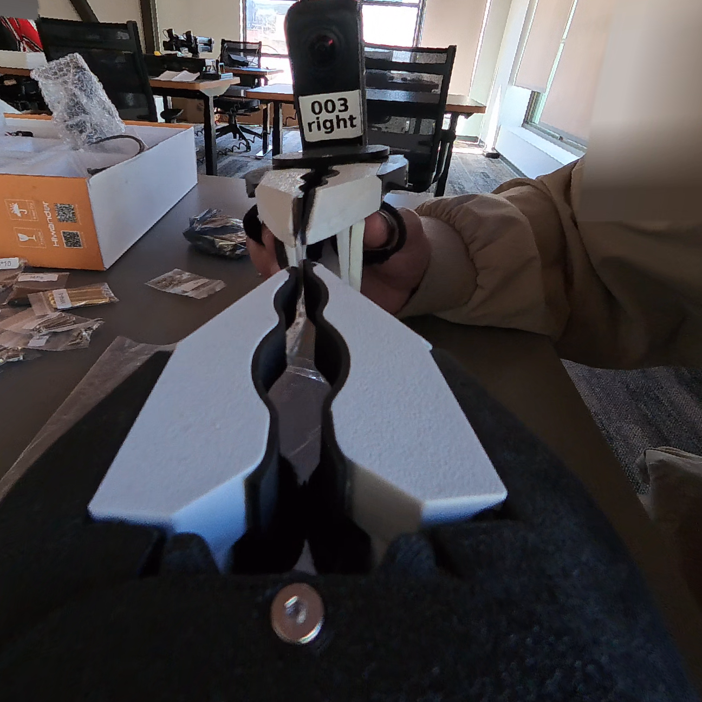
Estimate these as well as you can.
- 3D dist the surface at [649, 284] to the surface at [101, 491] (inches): 15.7
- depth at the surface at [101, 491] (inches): 2.6
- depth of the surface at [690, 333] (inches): 14.8
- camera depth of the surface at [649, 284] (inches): 14.0
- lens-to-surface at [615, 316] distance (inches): 15.1
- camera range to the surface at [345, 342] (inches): 3.9
